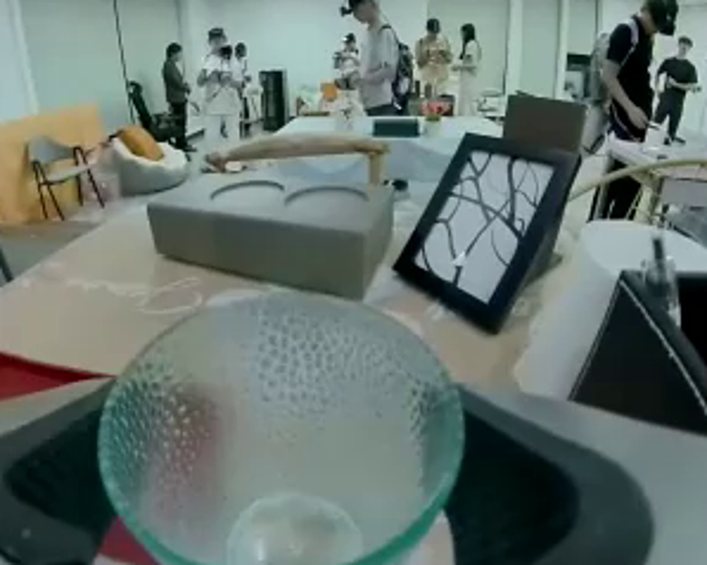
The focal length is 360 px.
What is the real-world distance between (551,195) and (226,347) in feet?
0.88

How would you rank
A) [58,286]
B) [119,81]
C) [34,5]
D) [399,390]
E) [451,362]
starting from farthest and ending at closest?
[119,81] → [34,5] → [58,286] → [451,362] → [399,390]

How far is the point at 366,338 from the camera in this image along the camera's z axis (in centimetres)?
9.3

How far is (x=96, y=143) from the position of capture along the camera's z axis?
2859mm

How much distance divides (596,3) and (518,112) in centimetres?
743.9

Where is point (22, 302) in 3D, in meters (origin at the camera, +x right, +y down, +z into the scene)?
(-0.326, 0.037, 0.274)

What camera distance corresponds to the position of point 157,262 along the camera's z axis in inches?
14.07

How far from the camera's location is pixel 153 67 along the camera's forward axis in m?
3.62

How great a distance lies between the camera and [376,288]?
33.0cm

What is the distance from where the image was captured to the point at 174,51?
342.1cm

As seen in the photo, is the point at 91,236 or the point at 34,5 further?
the point at 34,5

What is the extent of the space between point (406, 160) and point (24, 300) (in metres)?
1.72

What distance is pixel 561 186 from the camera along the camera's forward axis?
0.26 metres

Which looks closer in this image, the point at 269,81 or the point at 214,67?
the point at 214,67

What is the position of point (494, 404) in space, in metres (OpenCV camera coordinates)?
(0.031, 0.027, 0.079)

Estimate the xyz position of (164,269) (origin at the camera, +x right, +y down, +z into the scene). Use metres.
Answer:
(-0.196, -0.008, 0.346)

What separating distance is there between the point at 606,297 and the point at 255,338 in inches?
5.89

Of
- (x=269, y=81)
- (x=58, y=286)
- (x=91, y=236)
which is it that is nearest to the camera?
(x=58, y=286)

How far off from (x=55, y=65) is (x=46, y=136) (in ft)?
2.72

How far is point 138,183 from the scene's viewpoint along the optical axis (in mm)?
2944

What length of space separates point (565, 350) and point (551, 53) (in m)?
6.94

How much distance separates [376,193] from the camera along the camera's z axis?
0.35 meters

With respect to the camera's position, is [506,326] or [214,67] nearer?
[506,326]
